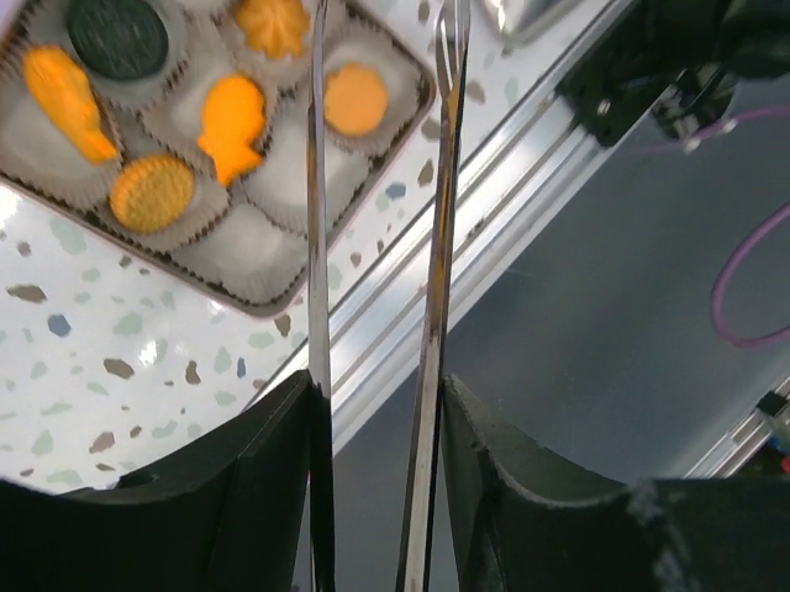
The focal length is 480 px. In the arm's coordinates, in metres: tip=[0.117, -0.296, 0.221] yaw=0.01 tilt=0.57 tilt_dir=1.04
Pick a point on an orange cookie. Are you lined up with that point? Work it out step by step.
Orange cookie: pixel (354, 95)
Going straight down, the gripper lands at: (296, 236)
Offset right in the image ≈ 0.041 m
Offset up in the image ≈ 0.088 m
Image right, in the arm's axes = (cos(yaw), sin(yaw)) = (cos(0.01), sin(0.01)) = (1.000, 0.010)
Image up, in the arm's axes = (-sin(yaw), cos(yaw)) = (-0.010, 1.000)
Move = offset right × image right + offset up × image up = 0.041 × (1.000, 0.010) + 0.088 × (-0.010, 1.000) = (0.040, 0.088) m
New position = tip + move = (0.117, -0.296) + (0.040, 0.088) = (0.157, -0.208) m
Length of the move = √(0.040² + 0.088²) = 0.097 m
Lined up (within 0.02 m)? 0.097 ≥ 0.02, so no
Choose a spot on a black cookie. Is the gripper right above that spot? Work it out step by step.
Black cookie: pixel (119, 36)
Going straight down, the gripper lands at: (296, 236)
Offset right in the image ≈ -0.085 m
Offset up in the image ≈ 0.115 m
Image right, in the arm's axes = (cos(yaw), sin(yaw)) = (cos(0.01), sin(0.01)) = (1.000, 0.010)
Image up, in the arm's axes = (-sin(yaw), cos(yaw)) = (-0.010, 1.000)
Move = offset right × image right + offset up × image up = -0.085 × (1.000, 0.010) + 0.115 × (-0.010, 1.000) = (-0.086, 0.114) m
New position = tip + move = (0.117, -0.296) + (-0.086, 0.114) = (0.031, -0.182) m
Length of the move = √((-0.086)² + 0.114²) = 0.143 m
Lined up (within 0.02 m)? 0.143 ≥ 0.02, so no
